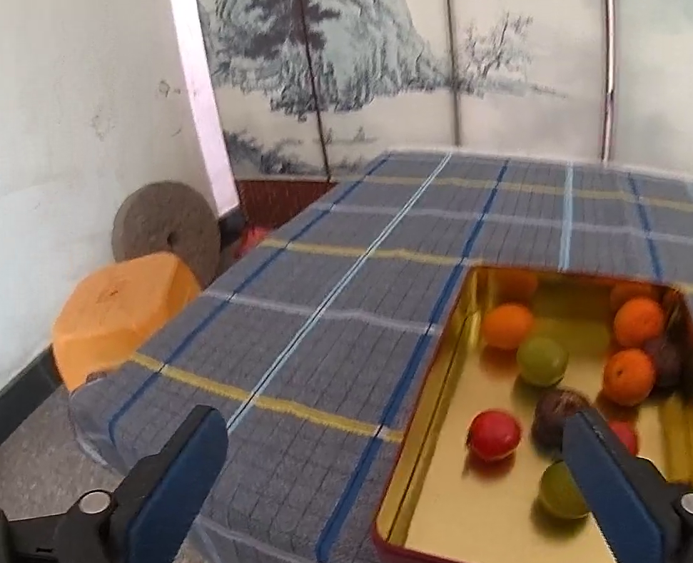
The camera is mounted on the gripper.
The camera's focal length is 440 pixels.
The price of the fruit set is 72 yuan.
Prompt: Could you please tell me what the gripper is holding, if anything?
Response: The gripper does not appear to be holding anything, as its jaws are open.

Prompt: distance from camera to the round millstone at (168, 239) in metres? Round it.
Response: Depth: 1.6 m.

Prompt: With the blue-grey plaid cloth at (364, 260) as zero, what's the depth of the point at (441, 140) in metres? Round it.
Response: It's 0.8 m deeper.

Prompt: What's the camera depth reading for the point at (515, 164) in metres? Round it.
Response: 0.7 m or so.

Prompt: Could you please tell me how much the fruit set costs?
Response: 72 yuan

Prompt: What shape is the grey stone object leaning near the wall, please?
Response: It is a thick round disc with a small hole near its centre.

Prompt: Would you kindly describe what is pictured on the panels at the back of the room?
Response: The panels show a painted landscape with a rocky mountain and trees.

